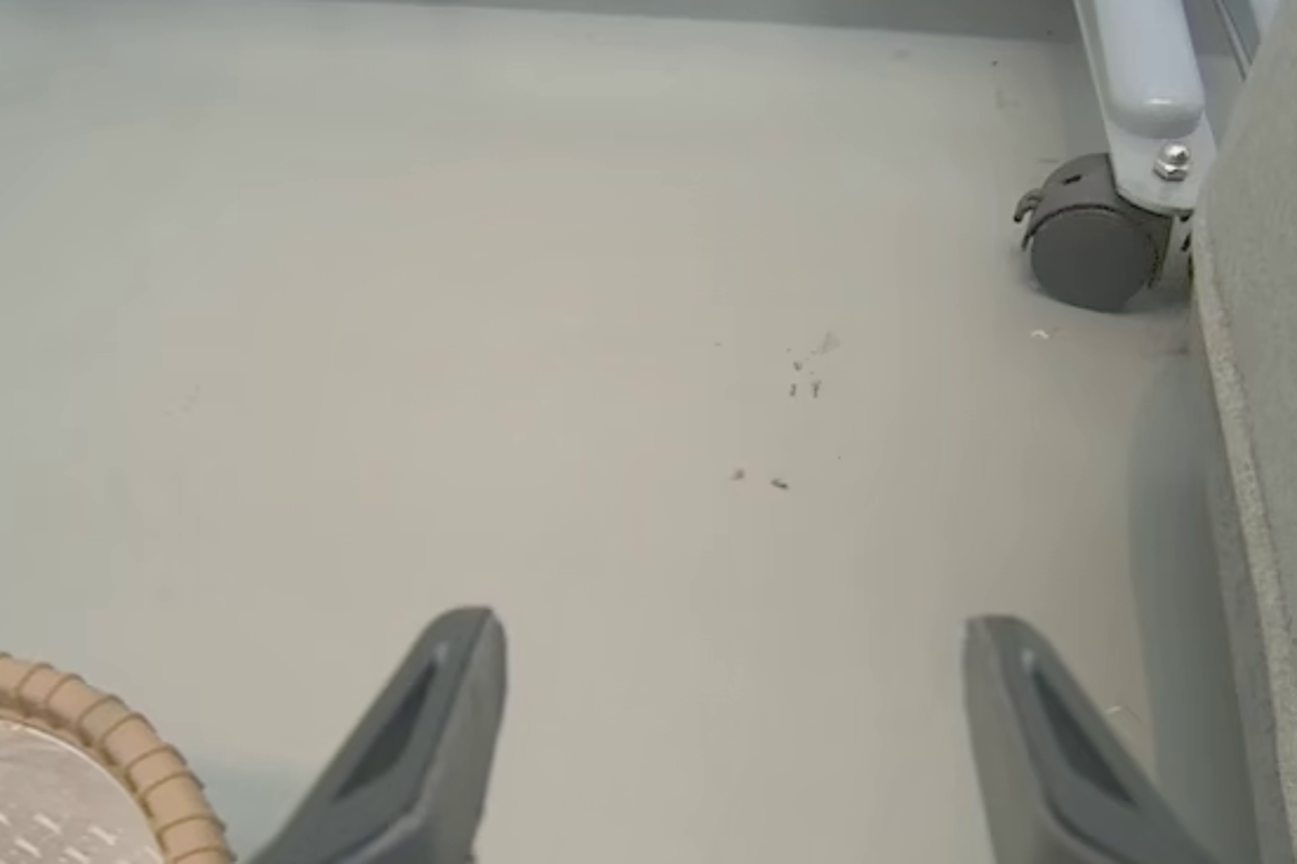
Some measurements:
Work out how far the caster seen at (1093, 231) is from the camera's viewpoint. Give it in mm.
458 millimetres.
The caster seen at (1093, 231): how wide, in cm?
5.8 centimetres.
